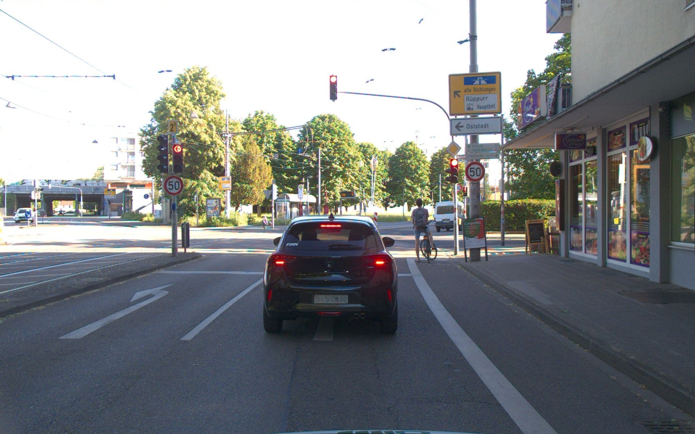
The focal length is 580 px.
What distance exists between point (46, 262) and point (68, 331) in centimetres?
1101

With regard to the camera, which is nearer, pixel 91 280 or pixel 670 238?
pixel 670 238

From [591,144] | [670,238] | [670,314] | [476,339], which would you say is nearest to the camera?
[476,339]

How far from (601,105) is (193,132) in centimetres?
5088

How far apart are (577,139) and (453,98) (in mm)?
4685

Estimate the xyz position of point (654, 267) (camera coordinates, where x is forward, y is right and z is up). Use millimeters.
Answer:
(11013, 5677, -965)

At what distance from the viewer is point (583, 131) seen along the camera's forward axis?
14689mm

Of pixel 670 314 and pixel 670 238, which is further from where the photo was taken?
pixel 670 238

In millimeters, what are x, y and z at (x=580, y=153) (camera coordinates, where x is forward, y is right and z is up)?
(15910, 6197, 1544)

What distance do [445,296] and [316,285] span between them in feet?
14.0

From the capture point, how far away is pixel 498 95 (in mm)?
17401

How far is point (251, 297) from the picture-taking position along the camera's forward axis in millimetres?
10204

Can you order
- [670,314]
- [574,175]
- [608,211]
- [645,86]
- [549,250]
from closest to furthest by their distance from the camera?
1. [670,314]
2. [645,86]
3. [608,211]
4. [574,175]
5. [549,250]

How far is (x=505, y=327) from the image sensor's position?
7.77 m

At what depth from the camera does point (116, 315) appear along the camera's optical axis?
8.39 meters

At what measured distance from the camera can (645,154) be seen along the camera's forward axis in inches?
436

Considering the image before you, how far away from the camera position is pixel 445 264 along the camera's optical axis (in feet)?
55.4

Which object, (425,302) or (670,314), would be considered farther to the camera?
(425,302)

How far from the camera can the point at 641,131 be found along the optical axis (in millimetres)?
11816

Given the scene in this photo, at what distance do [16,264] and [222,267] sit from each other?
5.95m

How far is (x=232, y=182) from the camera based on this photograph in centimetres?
5451

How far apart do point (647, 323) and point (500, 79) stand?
37.4ft

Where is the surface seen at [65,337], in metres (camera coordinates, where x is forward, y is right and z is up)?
(6.94, -3.42, -1.41)
